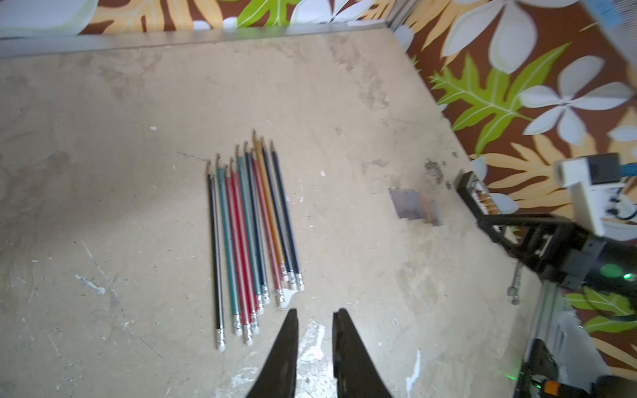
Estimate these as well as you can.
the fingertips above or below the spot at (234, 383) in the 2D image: Above.
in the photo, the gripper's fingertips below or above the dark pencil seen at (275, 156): Below.
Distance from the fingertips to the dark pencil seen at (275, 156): 0.236 m.
